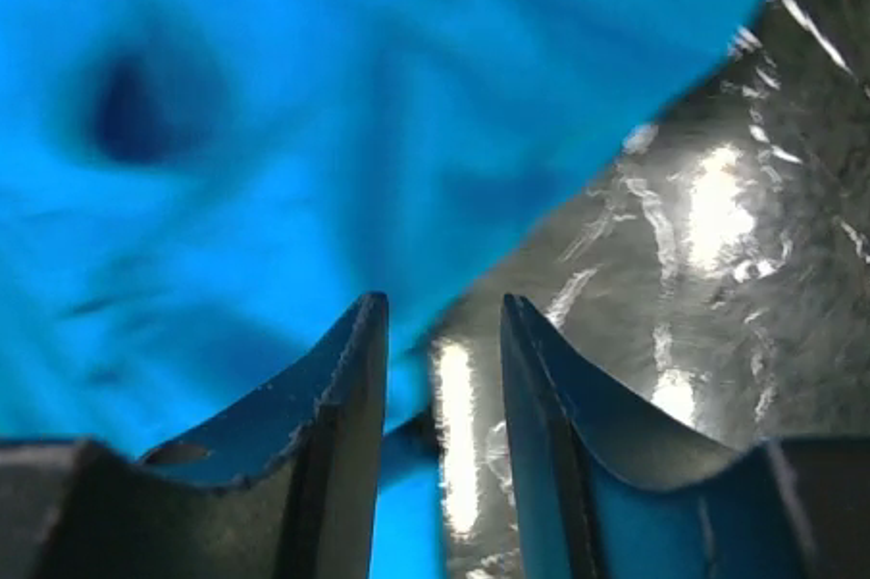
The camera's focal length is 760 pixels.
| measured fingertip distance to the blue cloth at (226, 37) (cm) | 8.0 |
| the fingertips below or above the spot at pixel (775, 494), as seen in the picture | above |
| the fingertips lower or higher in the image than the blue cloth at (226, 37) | lower |
